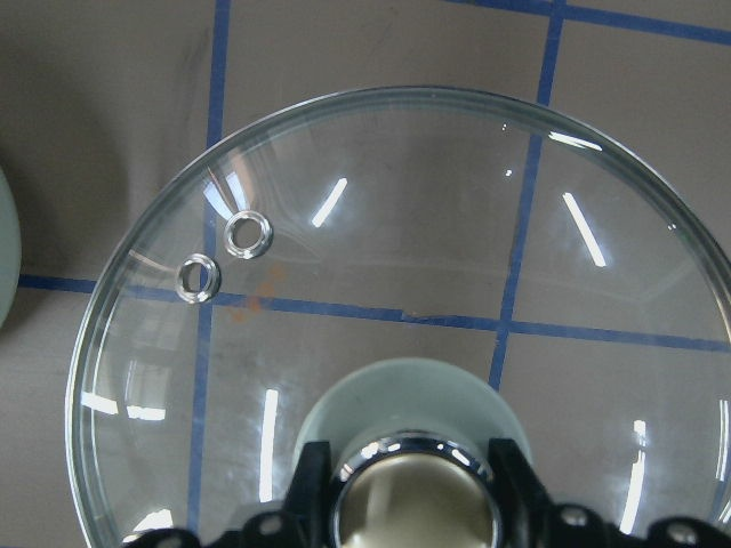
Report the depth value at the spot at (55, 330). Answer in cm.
39.9 centimetres

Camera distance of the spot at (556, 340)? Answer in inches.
16.9 inches

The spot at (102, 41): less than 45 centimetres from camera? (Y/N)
Y

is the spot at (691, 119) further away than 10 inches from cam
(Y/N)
Y

